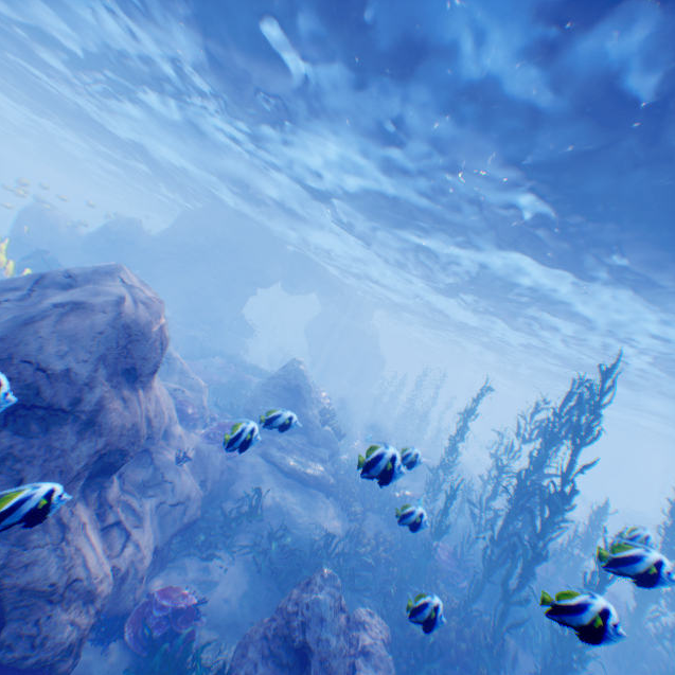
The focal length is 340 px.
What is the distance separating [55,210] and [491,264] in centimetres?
3097

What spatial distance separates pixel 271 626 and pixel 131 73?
1917 centimetres

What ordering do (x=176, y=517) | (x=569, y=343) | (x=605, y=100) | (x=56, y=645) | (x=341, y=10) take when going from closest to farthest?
(x=56, y=645)
(x=605, y=100)
(x=341, y=10)
(x=176, y=517)
(x=569, y=343)

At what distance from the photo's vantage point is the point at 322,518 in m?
11.8

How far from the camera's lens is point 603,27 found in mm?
5601

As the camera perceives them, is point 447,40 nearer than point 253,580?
Yes

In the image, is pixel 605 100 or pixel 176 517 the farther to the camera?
pixel 176 517

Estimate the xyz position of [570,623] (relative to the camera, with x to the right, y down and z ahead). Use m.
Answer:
(1.48, 1.81, 2.15)

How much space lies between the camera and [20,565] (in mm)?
4421

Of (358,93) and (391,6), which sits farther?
(358,93)

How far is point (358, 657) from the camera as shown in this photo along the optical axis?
21.2 ft

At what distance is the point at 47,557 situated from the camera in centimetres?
452

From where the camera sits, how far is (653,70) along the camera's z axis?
587cm

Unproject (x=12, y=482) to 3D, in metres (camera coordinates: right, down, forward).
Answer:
(-4.37, 1.95, 4.56)

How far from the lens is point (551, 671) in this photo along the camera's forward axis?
27.0 feet

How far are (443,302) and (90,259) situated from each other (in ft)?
88.0

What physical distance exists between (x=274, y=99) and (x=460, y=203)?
24.0ft

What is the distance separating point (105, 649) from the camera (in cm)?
570

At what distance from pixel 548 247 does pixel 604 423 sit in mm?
52930

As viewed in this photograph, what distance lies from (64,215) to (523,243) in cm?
3113

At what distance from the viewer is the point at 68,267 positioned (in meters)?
25.0

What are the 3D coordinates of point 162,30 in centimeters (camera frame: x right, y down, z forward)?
(-541, -951, 1051)

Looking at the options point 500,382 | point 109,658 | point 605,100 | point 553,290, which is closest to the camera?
point 109,658
